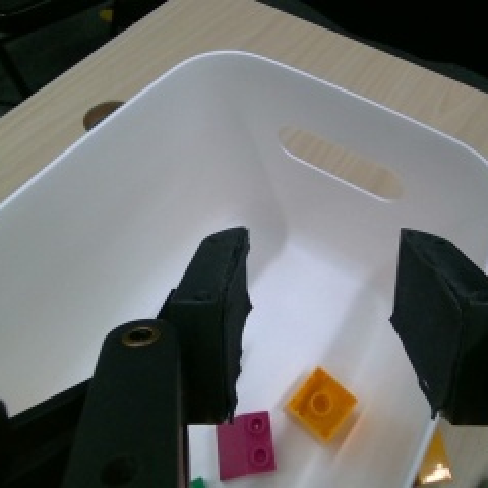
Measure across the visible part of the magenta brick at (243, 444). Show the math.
Actual size: about 3.0 cm
Edge pixels: (218, 448), (270, 441)
Apparent size = sqrt((270 - 218)^2 + (448 - 441)^2) = 52 px
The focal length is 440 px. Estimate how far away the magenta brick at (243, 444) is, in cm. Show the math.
Distance = focal length * actual size / apparent size = 440 * 3.0 / 52 = 25.4 cm
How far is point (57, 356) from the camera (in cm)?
25.1
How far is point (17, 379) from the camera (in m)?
0.227
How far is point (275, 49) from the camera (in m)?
0.487
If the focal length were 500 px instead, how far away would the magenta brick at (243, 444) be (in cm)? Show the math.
Distance = focal length * actual size / apparent size = 500 * 3.0 / 52 = 28.8 cm
